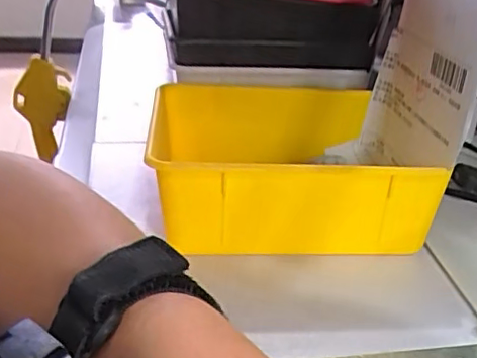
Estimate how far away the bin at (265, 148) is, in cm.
41.8
